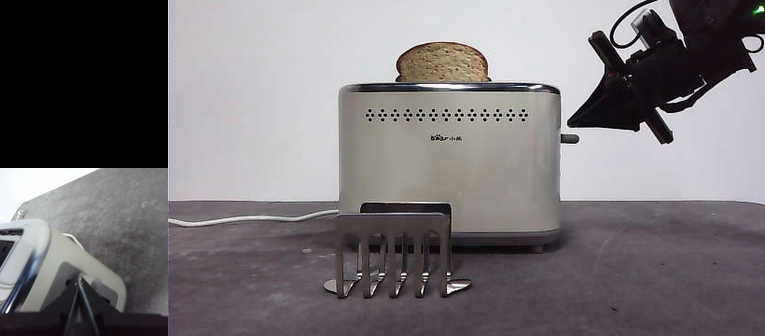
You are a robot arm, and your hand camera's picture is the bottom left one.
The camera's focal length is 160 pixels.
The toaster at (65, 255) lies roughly 46 millimeters from the fingertips.
